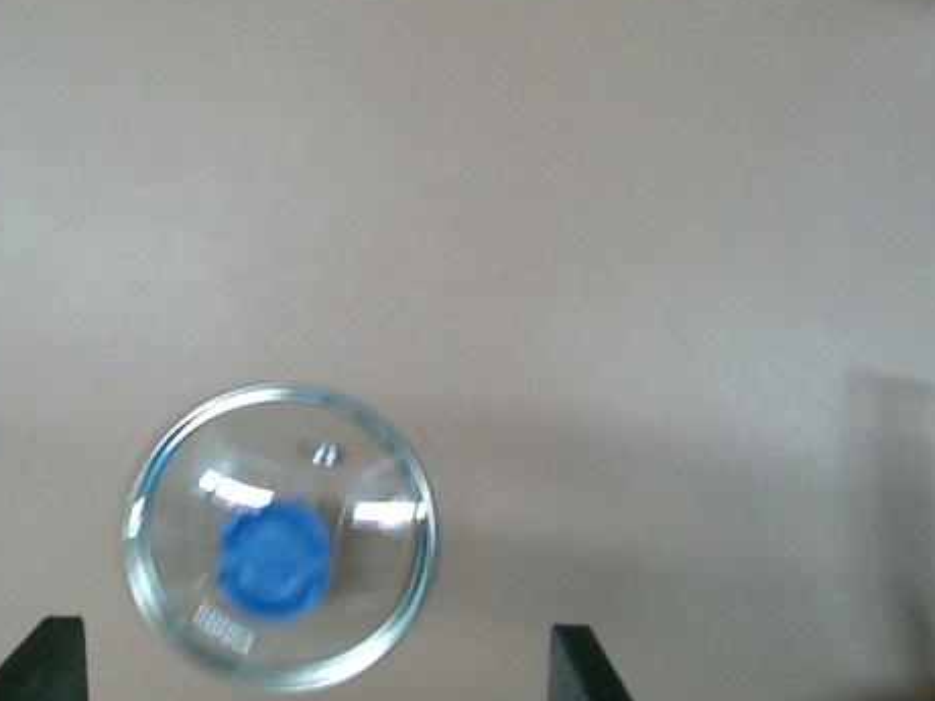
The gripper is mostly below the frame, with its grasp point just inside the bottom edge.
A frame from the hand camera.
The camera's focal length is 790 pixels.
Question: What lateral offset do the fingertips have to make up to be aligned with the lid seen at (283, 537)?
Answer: About 3.3 centimetres to the left.

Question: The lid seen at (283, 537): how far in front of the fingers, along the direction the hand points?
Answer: Approx. 22.8 centimetres.

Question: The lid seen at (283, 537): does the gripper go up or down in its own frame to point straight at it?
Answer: Move the gripper down.

